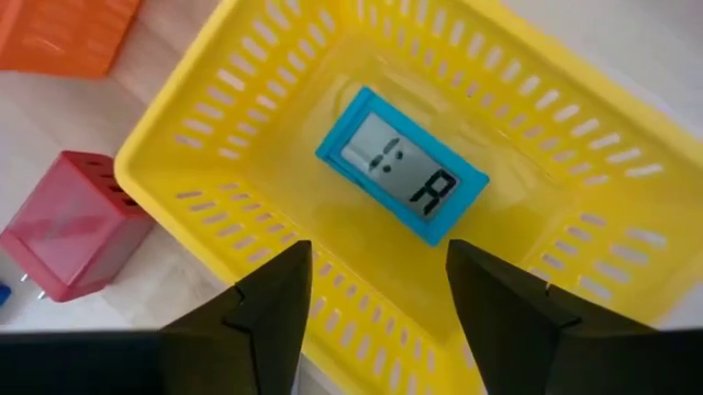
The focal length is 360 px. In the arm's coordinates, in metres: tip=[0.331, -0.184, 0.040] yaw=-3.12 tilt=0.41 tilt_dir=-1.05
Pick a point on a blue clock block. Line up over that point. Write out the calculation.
Blue clock block: pixel (401, 166)
Where the gripper would land: (396, 237)
Gap right in the picture ≈ 0.003 m
Gap up in the picture ≈ 0.030 m
Picture right, in the arm's axes = (cos(yaw), sin(yaw)) = (cos(-3.12), sin(-3.12)) = (-1.000, -0.022)
Picture up, in the arm's axes = (-sin(yaw), cos(yaw)) = (0.022, -1.000)
Move = gap right × picture right + gap up × picture up = 0.003 × (-1.000, -0.022) + 0.030 × (0.022, -1.000) = (-0.002, -0.030) m
Target = tip + move = (0.331, -0.184) + (-0.002, -0.030) = (0.329, -0.214) m
Length of the move = √((-0.002)² + (-0.030)²) = 0.030 m
Lined up to begin with (within 0.02 m)? 0.030 ≥ 0.02, so no
